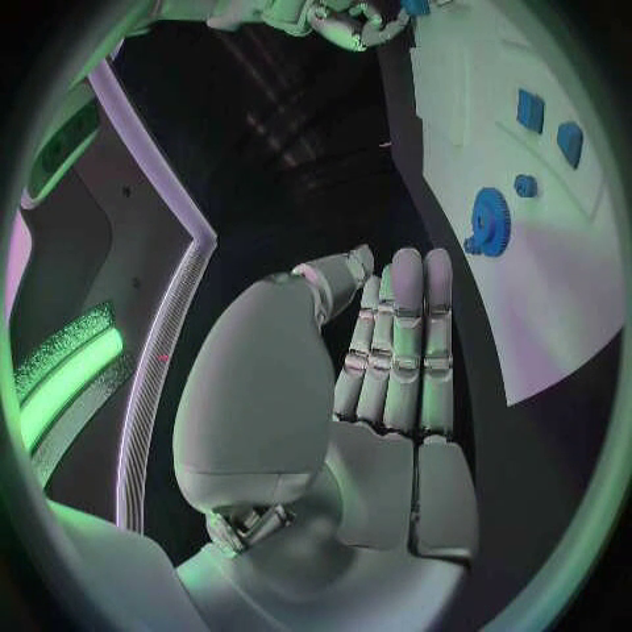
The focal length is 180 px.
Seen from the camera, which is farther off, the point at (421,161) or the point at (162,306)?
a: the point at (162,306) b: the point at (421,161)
a
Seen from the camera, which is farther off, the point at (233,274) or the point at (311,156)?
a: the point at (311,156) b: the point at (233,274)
b
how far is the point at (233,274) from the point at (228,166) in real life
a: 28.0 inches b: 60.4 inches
a
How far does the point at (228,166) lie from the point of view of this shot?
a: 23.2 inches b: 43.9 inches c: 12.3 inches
b
